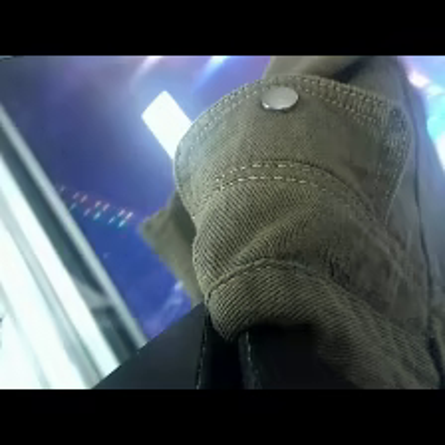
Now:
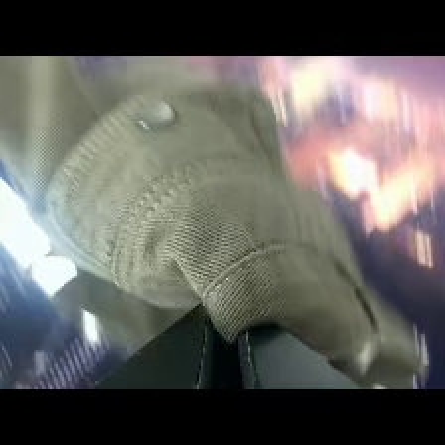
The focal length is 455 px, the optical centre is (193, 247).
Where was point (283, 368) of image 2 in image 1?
on the gripper
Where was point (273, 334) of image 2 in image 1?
on the gripper
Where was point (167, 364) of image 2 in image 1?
on the gripper
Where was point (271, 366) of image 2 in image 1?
on the gripper
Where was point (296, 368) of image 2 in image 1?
on the gripper
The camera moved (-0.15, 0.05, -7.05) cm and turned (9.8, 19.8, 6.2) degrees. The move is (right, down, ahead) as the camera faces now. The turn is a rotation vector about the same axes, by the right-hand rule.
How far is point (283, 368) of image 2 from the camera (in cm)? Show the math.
In image 1: it moves with the camera, so can't triangulate
Depth by eye ≈ 11.0 cm
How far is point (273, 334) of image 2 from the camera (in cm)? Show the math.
In image 1: it moves with the camera, so can't triangulate
Depth by eye ≈ 13.2 cm
